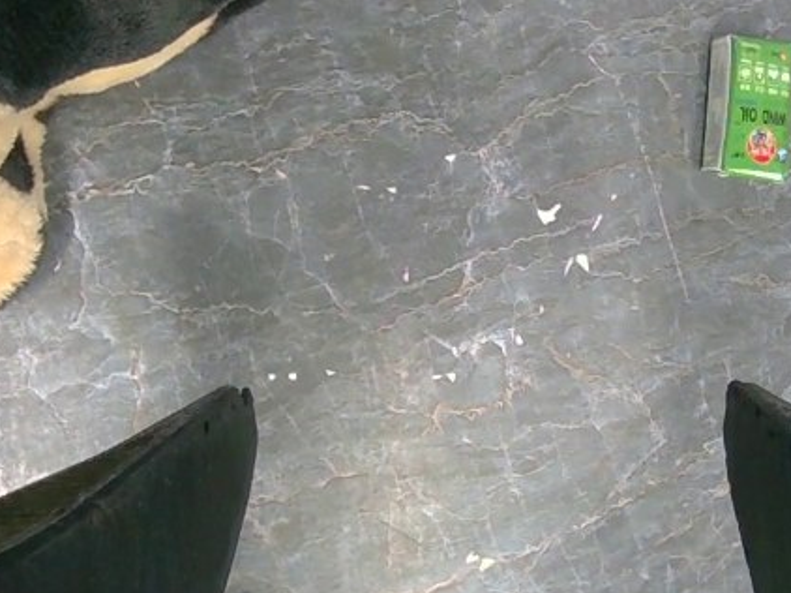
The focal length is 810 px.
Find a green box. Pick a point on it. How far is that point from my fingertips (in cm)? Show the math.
Where the fingertips would meet: pixel (485, 402), depth ≈ 14.9 cm
Green box: pixel (750, 62), depth ≈ 33.8 cm
Ahead = object depth - fingertip depth = 33.8 - 14.9 = 18.9 cm
Right of the fingertips ≈ 10.8 cm
Down from the fingertips ≈ -11.8 cm
Distance = √(ahead² + right² + down²) = √(18.9² + 10.8² + (-11.8)²) = 24.8 cm
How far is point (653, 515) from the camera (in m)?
0.357
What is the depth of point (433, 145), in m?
0.308
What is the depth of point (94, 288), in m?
0.268
